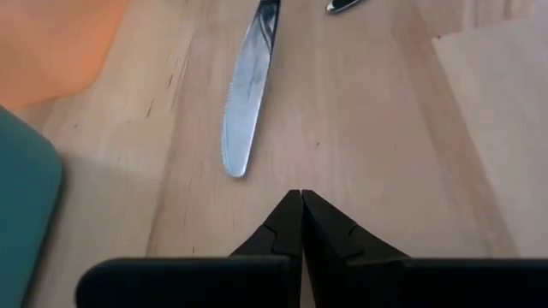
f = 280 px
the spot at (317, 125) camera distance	13.3cm
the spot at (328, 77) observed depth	14.5cm
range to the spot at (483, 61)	12.5cm
